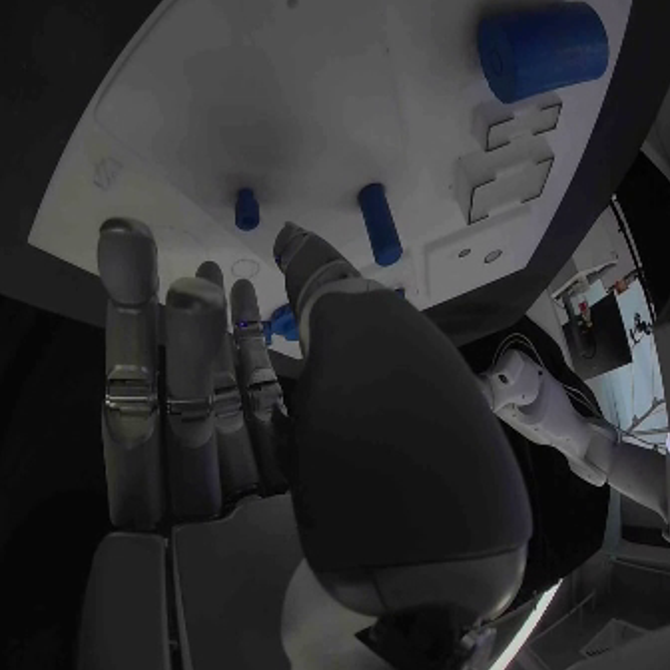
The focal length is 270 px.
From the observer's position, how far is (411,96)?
4.25 inches

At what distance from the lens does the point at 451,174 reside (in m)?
0.165

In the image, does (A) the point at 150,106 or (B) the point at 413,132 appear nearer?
(A) the point at 150,106

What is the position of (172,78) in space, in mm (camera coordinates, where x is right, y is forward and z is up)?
(-56, 67, 74)

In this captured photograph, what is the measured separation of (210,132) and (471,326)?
59.3 centimetres

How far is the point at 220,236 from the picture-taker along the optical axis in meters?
0.164

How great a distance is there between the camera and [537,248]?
11.72 inches

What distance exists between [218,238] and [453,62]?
16.0cm

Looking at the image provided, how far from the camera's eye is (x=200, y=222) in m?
0.147

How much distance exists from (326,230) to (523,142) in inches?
5.41

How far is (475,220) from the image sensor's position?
0.181 m

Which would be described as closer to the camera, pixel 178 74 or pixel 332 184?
pixel 178 74

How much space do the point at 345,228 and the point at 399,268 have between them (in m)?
0.104

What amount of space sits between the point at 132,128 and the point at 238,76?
0.046 m

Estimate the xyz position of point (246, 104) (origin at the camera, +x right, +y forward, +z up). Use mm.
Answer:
(-33, 87, 73)

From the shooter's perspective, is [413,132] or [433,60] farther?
[413,132]

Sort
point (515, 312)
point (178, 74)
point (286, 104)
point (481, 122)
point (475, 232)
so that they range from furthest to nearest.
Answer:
1. point (515, 312)
2. point (475, 232)
3. point (481, 122)
4. point (286, 104)
5. point (178, 74)

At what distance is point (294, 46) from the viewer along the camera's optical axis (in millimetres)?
75

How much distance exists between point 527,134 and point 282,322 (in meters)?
0.248

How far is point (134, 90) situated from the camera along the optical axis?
63mm

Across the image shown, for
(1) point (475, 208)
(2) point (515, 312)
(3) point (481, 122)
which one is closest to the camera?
(3) point (481, 122)

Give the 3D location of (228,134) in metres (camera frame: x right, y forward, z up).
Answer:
(-0.043, 0.095, 0.068)

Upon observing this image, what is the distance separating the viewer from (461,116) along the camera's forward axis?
0.122 m
